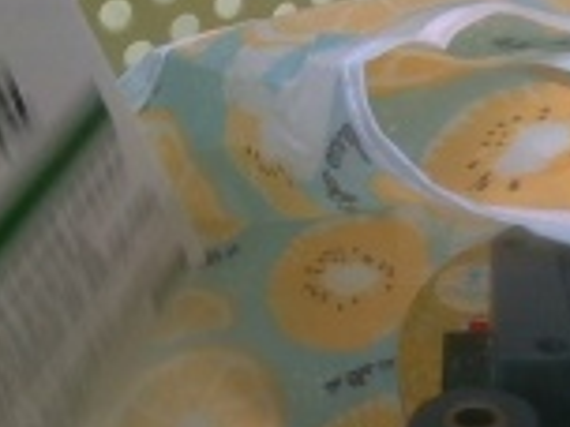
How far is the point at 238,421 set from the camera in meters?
0.223

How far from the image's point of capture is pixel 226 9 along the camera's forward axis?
0.248 meters

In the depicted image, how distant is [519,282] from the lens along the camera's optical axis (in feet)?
0.293

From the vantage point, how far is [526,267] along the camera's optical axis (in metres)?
0.093

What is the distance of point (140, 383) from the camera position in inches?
9.33

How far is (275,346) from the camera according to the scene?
232 mm

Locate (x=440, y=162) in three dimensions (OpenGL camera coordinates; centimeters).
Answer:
(2.8, 0.9, -14.6)

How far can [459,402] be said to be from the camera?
7.0cm

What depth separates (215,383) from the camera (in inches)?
9.09

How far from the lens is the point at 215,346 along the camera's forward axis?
237 mm
